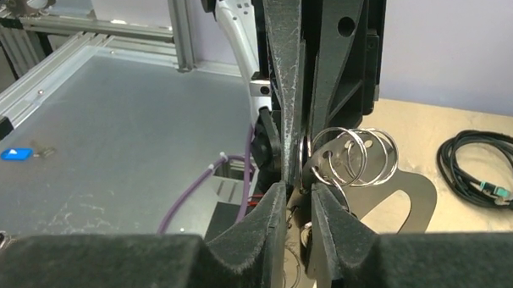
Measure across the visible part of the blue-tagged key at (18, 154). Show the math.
True span ~ 4.8 cm
Edges: (1, 154), (32, 154)
Span in pixels = 32 - 1 = 31 px
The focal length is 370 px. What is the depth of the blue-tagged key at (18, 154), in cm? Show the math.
Distance from the camera = focal length * true span / span in pixels = 370 * 4.8 / 31 = 57.3 cm
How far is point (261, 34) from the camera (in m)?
0.21
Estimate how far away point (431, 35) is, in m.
0.68
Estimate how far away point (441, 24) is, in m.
0.66
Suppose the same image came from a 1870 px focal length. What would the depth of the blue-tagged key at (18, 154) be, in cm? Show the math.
Distance from the camera = focal length * true span / span in pixels = 1870 * 4.8 / 31 = 289.5 cm
